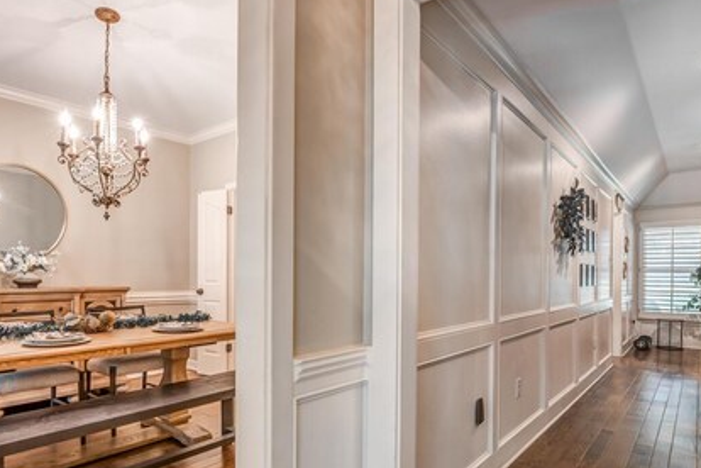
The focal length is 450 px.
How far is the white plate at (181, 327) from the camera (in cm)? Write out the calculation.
Opposite edges: (153, 327), (203, 327)
Real size: about 33.8 cm
Apparent size = 203 - 153 = 50 px
Depth = focal length * real size / apparent size = 450 * 33.8 / 50 = 304.2 cm
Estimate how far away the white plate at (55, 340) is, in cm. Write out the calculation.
Opposite edges: (21, 341), (90, 338)
Real size: about 38.3 cm
Apparent size = sqrt((90 - 21)^2 + (341 - 338)^2) = 69 px
Depth = focal length * real size / apparent size = 450 * 38.3 / 69 = 249.8 cm
